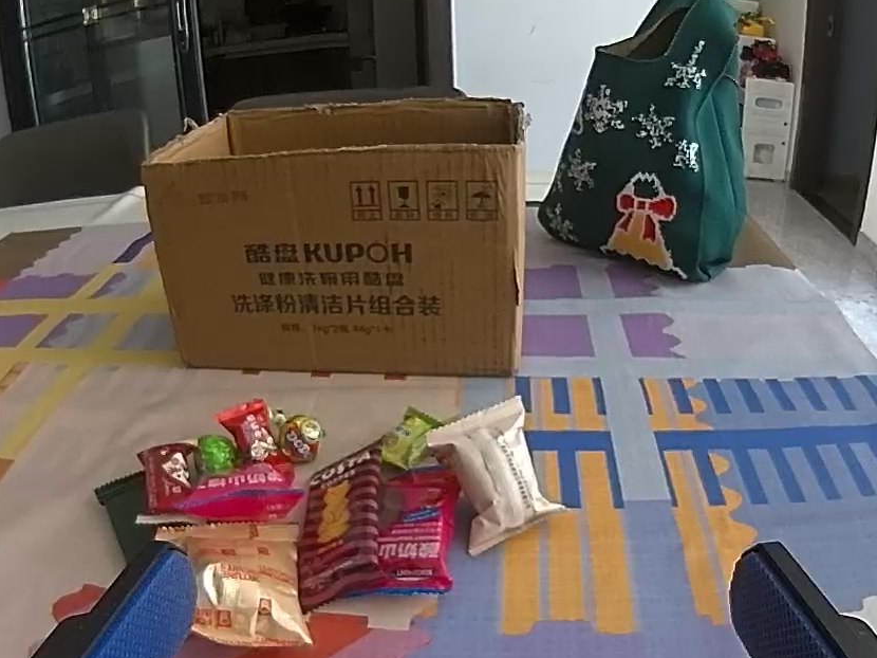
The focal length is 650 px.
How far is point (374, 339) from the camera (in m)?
0.403
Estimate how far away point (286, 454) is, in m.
0.339
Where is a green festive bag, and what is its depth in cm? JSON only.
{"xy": [651, 159], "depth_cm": 49.3}
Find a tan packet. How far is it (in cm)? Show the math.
Pixel: (486, 451)
Edges: (470, 413), (518, 533)
Size in pixels = √((518 − 470)² + (533 − 413)²) = 129 px
True size ≈ 6.1 cm
Distance = focal length × true size / size in pixels = 650 × 6.1 / 129 = 30.7 cm
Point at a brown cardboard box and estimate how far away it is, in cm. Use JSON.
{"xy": [316, 236], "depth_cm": 36.7}
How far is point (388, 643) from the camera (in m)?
0.248
